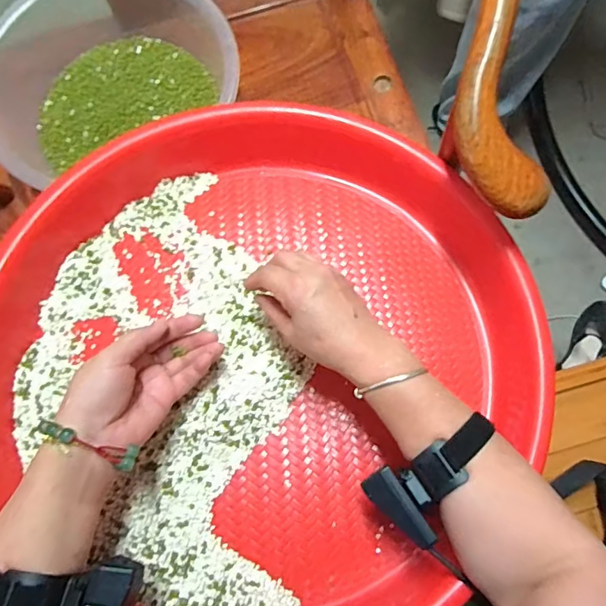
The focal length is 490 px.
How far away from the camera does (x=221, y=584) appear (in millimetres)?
430

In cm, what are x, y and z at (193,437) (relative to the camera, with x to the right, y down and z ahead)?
(-10.2, 12.7, 46.3)

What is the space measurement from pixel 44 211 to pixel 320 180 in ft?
0.92

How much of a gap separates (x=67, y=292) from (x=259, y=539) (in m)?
0.32

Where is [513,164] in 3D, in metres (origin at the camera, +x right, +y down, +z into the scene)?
(0.175, -0.114, 0.398)

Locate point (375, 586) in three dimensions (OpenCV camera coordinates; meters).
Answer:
(0.067, 0.260, 0.428)

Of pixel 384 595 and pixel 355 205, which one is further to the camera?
pixel 355 205

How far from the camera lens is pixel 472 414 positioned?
1.220ft

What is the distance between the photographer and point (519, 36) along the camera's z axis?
764mm

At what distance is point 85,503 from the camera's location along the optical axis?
37.3 cm

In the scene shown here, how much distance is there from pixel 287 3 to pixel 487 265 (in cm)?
50.3

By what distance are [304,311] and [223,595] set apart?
265mm

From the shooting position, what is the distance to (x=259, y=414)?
1.537 feet

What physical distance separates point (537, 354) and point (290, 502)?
267 millimetres

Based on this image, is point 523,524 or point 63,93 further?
point 63,93

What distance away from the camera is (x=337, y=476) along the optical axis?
45.9 cm

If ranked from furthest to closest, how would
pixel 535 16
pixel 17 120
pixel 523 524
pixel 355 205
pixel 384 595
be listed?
pixel 535 16, pixel 17 120, pixel 355 205, pixel 384 595, pixel 523 524

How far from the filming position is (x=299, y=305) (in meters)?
0.39

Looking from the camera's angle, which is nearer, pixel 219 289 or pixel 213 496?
pixel 213 496

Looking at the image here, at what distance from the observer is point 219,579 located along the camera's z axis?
0.43 m

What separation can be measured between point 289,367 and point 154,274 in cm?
17.5

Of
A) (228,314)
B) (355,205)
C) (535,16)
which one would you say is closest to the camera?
(228,314)

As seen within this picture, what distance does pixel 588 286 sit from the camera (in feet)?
3.24
